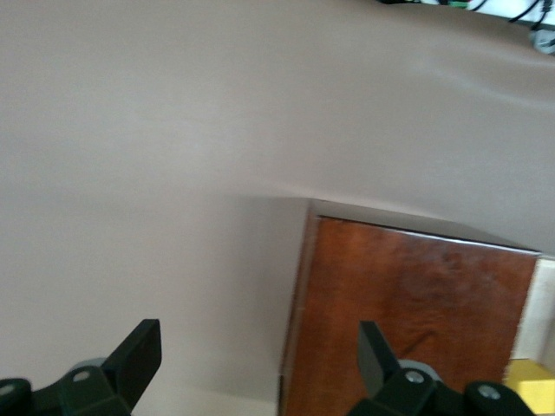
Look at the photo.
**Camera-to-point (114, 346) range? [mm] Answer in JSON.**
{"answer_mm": 645}

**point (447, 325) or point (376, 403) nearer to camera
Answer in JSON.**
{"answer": "point (376, 403)"}

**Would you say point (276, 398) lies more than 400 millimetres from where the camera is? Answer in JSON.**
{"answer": true}

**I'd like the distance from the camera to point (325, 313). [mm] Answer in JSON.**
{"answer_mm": 396}

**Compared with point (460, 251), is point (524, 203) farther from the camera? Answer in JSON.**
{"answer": true}

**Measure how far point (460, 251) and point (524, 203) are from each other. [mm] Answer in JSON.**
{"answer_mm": 303}

